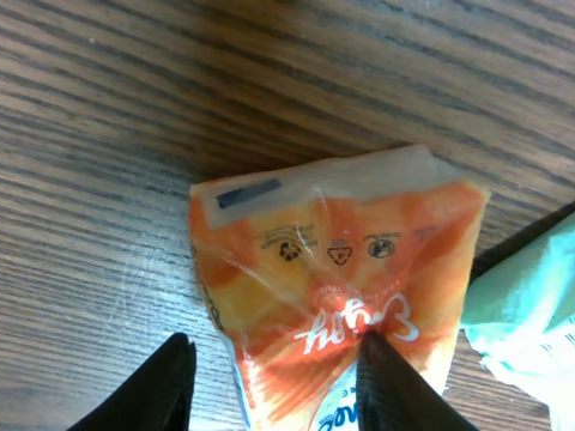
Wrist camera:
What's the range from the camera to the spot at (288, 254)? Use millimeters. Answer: 74 millimeters
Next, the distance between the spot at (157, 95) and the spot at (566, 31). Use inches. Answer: 3.2 inches
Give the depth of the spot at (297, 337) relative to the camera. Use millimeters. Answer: 76 millimeters
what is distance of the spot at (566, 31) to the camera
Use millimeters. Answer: 76 millimeters
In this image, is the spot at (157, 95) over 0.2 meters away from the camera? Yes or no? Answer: No
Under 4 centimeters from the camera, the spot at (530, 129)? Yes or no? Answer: No
